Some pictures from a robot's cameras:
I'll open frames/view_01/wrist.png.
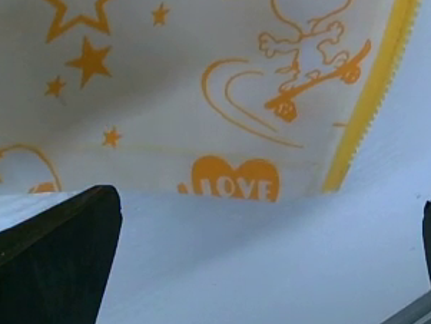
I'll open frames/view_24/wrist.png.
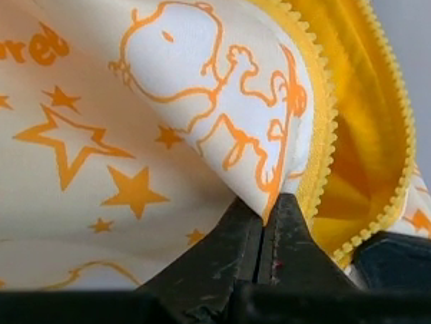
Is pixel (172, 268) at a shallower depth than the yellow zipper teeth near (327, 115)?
Yes.
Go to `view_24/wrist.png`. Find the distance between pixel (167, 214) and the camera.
Its depth is about 14.3 cm.
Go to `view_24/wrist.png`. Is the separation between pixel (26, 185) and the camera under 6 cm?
No.
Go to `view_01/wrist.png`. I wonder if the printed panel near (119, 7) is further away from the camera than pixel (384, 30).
No.
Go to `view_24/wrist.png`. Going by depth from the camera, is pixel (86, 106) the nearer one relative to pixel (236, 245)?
No.
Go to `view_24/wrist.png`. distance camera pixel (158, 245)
Close to 14.6 cm.
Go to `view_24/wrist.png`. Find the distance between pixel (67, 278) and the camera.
Estimated at 14.8 cm.
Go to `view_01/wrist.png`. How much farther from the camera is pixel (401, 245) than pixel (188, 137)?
By about 6.2 cm.
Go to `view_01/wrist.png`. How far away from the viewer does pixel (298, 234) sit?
23.8 cm or so.
